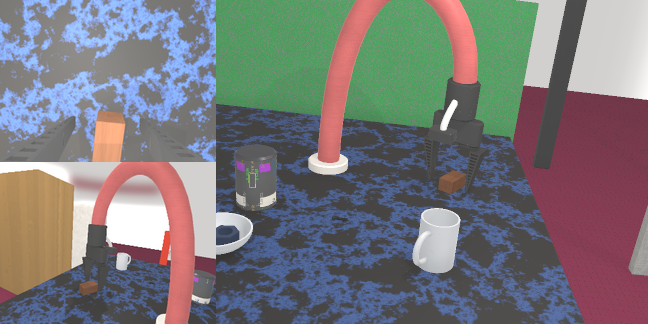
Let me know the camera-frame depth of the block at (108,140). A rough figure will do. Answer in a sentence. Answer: The block at (108,140) sits about 5 inches away.
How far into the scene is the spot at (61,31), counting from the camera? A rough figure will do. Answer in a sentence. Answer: That's 5 inches.
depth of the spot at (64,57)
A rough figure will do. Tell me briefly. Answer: Somewhere near 5 inches.
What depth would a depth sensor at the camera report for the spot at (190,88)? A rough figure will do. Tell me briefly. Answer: 6 inches.
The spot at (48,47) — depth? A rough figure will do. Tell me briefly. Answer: Depth: 5 inches.
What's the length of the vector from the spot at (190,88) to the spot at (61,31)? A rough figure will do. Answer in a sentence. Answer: That's roughly 8 inches.
